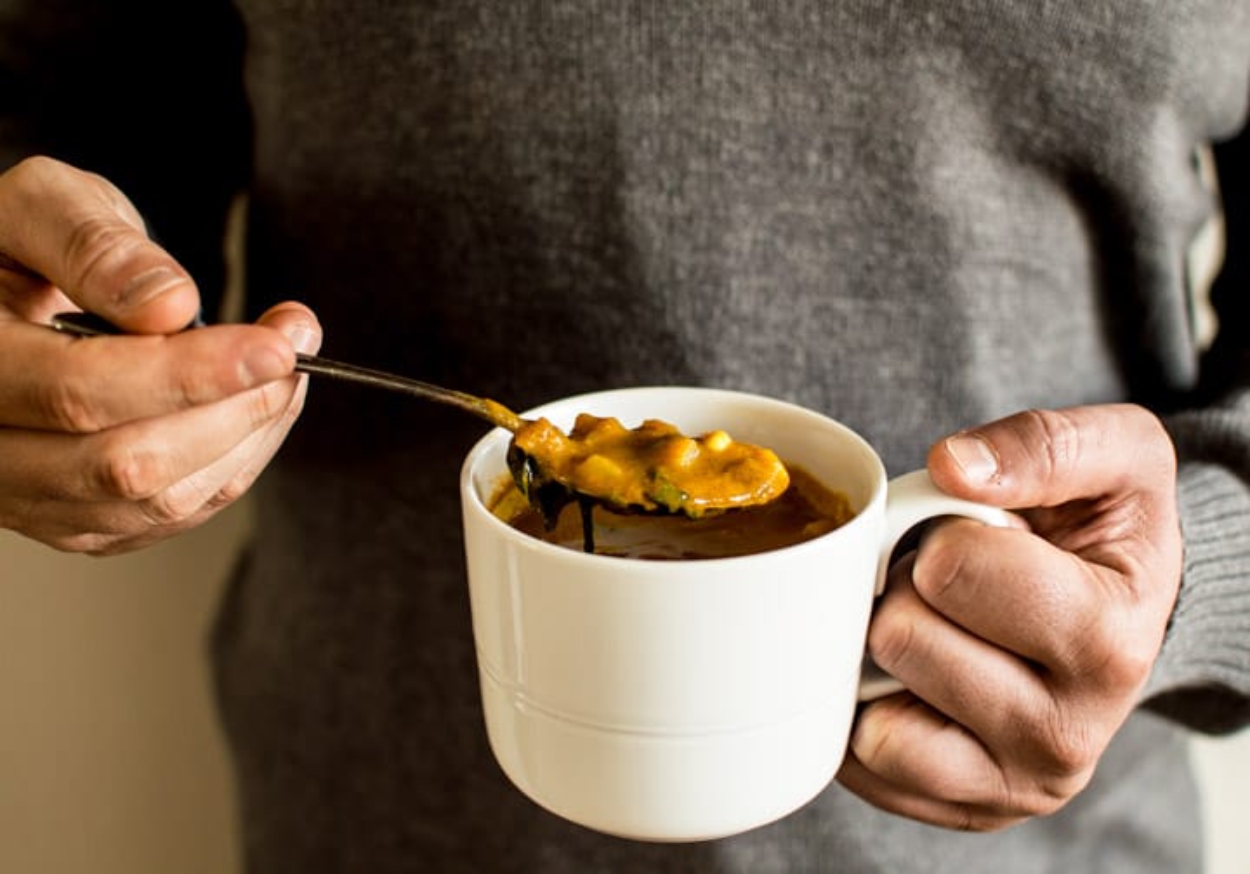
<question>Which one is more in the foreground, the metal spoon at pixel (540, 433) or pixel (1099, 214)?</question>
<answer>the metal spoon at pixel (540, 433)</answer>
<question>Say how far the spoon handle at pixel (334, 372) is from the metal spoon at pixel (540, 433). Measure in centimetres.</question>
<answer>5.2 centimeters</answer>
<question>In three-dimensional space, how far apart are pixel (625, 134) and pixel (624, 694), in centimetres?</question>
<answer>18.5 centimeters</answer>
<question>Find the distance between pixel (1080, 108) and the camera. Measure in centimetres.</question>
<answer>52.0 centimeters</answer>
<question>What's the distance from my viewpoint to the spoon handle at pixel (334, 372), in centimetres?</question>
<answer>40.7 centimeters</answer>
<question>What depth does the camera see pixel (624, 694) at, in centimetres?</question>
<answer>39.4 centimeters</answer>
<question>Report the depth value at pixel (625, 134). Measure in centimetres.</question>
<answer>50.9 centimeters</answer>
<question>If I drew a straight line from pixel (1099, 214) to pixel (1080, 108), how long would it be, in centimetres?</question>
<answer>4.7 centimeters</answer>
